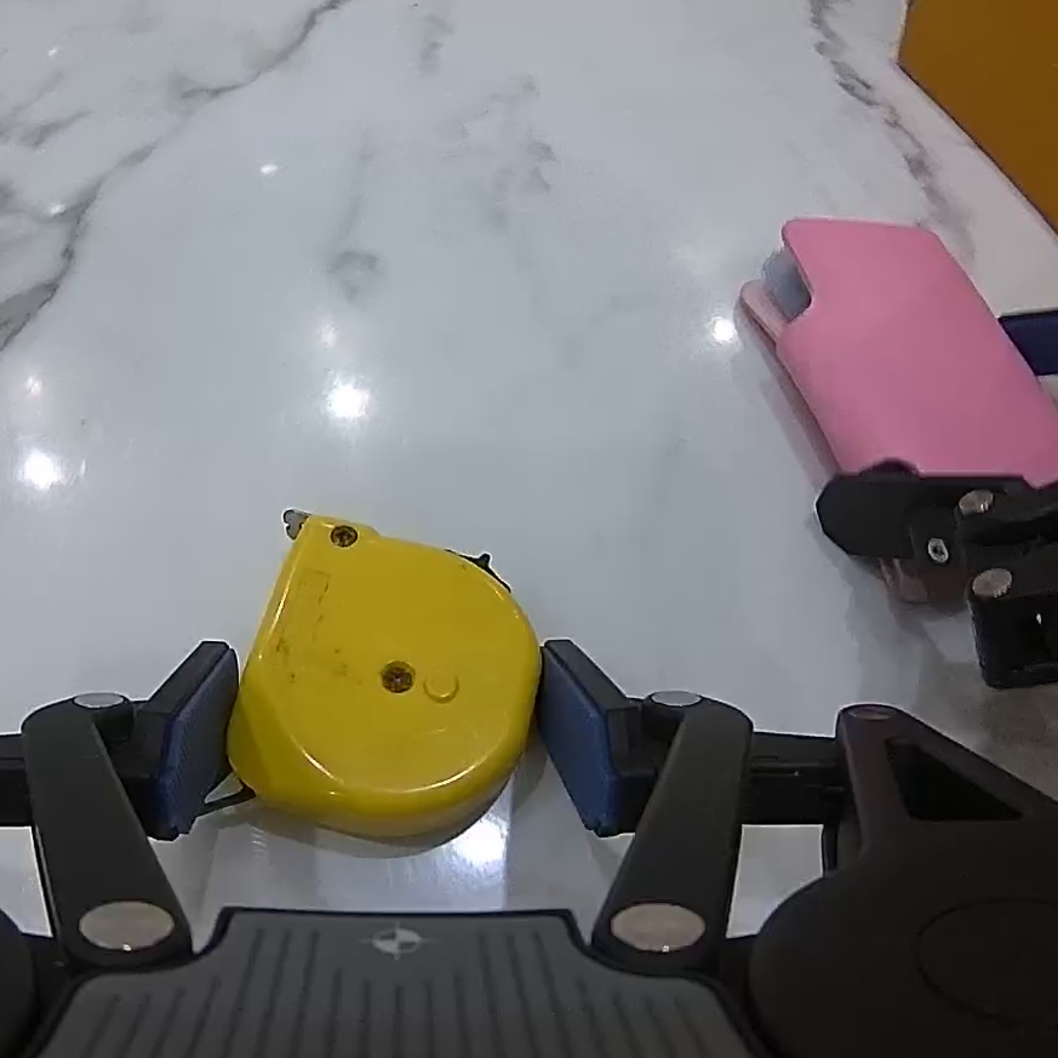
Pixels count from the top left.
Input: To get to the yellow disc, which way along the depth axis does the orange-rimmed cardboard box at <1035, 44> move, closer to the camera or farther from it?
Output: Closer.
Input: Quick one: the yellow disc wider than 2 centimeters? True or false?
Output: True.
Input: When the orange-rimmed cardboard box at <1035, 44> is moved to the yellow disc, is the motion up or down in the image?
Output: Down.
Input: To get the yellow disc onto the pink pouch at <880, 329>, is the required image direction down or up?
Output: Up.
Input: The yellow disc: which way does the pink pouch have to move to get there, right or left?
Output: Left.
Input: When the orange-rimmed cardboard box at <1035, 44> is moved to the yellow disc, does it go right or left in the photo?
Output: Left.
